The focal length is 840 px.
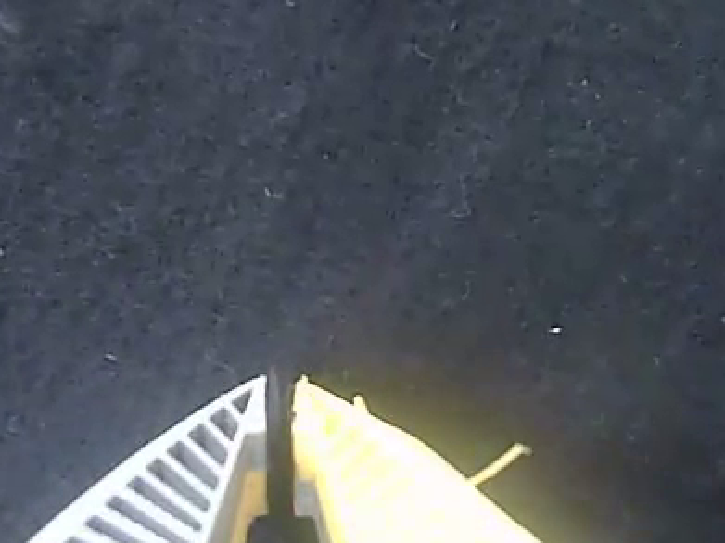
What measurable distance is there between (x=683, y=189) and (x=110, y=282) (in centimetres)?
8.8

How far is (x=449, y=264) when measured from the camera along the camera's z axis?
0.127 m

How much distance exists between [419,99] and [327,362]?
0.043m

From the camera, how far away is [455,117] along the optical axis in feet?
0.427

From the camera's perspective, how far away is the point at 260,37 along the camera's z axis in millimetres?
133

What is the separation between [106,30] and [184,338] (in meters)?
0.051

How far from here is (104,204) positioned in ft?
0.428

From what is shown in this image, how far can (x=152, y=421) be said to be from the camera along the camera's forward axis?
0.410 ft

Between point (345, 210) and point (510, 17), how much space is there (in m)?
0.040

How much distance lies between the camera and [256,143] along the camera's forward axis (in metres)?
0.131

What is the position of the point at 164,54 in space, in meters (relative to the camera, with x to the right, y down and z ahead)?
(-0.031, -0.034, 0.133)

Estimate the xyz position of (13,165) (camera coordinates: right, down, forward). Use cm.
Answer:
(-5.4, -1.6, 13.2)

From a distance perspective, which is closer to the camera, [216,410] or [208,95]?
[216,410]

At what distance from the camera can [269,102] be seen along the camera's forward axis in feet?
0.432

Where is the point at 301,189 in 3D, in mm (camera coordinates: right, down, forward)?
(-9, -13, 129)

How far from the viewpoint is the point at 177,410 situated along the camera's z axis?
12.5 centimetres

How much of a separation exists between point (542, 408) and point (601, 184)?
0.035 m

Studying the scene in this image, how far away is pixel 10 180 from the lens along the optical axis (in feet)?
0.431

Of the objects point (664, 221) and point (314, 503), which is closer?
point (314, 503)

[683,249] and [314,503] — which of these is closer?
[314,503]

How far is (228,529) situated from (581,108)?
0.080 metres
